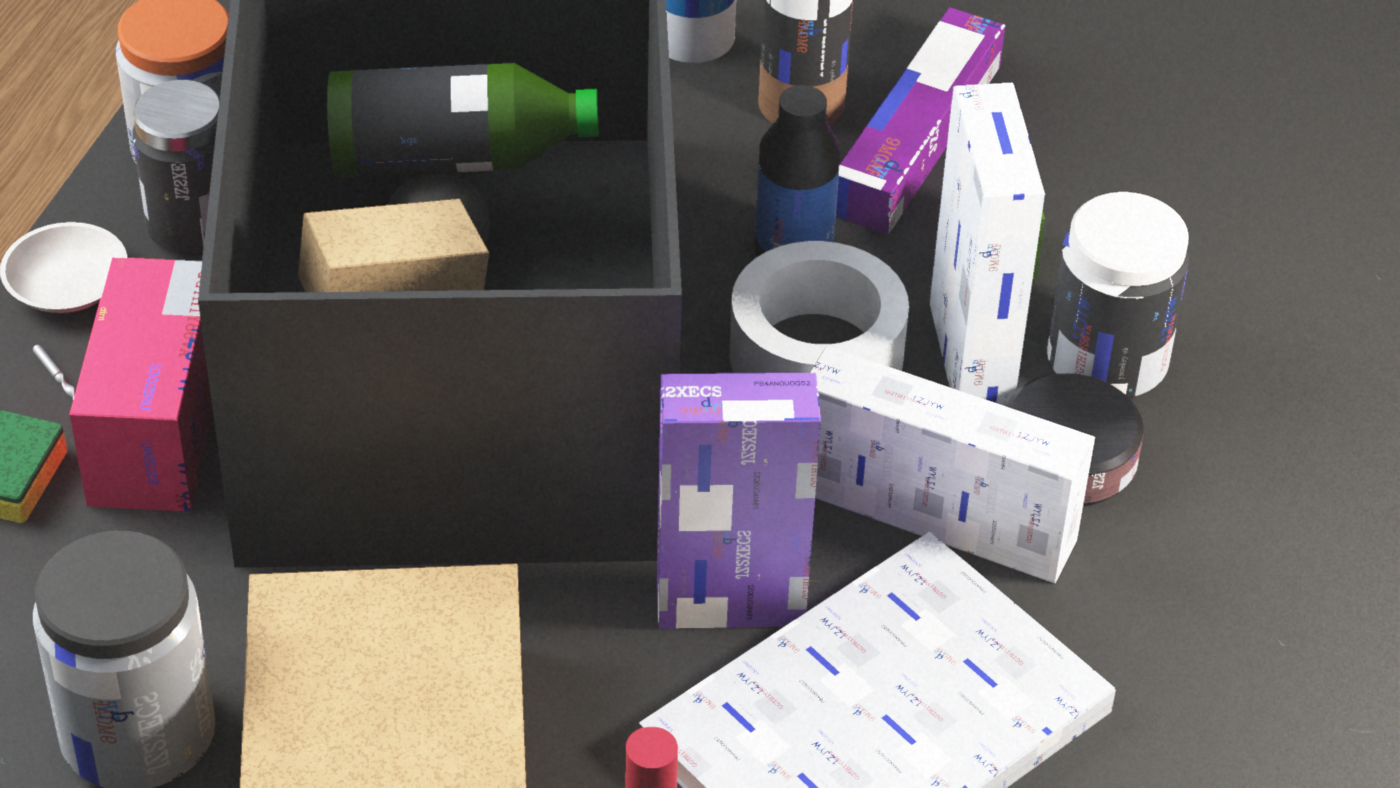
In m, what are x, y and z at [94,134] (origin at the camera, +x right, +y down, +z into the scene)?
(-0.681, -0.292, 3.338)

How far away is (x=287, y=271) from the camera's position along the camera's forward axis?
1.924 meters

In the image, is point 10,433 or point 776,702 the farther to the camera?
point 10,433

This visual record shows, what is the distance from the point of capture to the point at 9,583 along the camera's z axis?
1.740m

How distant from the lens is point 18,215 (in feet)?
10.639

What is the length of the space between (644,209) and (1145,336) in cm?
35.6

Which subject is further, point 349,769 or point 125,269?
point 125,269

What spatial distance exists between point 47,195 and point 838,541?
1.718 m

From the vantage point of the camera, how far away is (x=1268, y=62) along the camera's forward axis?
6.888 ft

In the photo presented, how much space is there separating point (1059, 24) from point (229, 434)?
748 millimetres

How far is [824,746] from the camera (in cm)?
164.5

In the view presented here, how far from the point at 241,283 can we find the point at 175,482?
12.5 cm

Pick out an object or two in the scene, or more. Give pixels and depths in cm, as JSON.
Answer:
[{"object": "box", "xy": [915, 121], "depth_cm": 198.8}]

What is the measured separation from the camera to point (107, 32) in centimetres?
346.3

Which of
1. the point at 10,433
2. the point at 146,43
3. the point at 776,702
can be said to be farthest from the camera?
the point at 146,43

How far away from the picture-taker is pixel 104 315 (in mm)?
1781

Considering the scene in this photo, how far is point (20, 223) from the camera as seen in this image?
323.4 centimetres

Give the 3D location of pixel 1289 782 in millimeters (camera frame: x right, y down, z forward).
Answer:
(330, 217, 1662)
